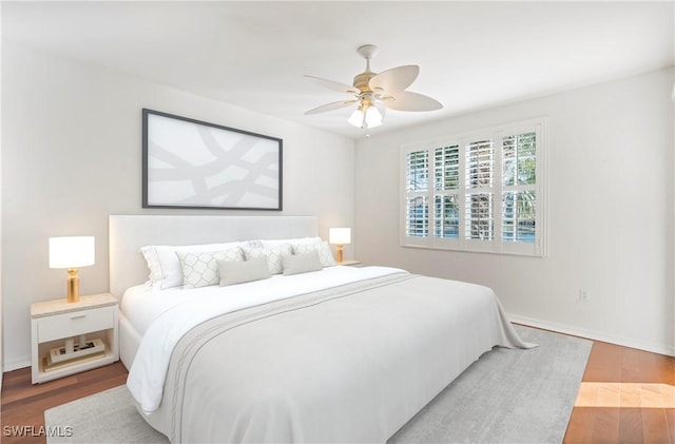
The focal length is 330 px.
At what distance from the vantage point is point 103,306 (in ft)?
8.59

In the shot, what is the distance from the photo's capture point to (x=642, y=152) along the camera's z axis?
305 cm

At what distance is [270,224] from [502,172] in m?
2.86

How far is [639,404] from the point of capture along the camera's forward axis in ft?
7.07

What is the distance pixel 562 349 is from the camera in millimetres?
3012

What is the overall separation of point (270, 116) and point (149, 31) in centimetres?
195

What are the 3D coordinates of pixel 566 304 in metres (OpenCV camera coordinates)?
(2.45, 0.88, 3.51)

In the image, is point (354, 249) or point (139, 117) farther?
point (354, 249)

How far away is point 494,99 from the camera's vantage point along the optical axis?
146 inches

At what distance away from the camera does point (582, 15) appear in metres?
2.17

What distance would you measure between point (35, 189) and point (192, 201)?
125cm

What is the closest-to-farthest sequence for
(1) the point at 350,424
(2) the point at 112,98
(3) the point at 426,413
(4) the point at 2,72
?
(1) the point at 350,424
(3) the point at 426,413
(4) the point at 2,72
(2) the point at 112,98

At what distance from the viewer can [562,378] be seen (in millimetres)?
2471

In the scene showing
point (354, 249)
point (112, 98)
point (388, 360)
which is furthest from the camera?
point (354, 249)

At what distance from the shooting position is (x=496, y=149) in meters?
3.94

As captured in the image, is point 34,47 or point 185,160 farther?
point 185,160

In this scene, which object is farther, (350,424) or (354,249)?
(354,249)

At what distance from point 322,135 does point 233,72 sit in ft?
6.84

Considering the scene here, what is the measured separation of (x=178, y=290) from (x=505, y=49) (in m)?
3.26

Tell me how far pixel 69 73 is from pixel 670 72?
5245 millimetres

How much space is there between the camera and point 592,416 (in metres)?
2.02

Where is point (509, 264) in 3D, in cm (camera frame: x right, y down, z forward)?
(204, 50, 389)

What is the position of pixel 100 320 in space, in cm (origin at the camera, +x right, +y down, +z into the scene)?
(-188, 78, 261)
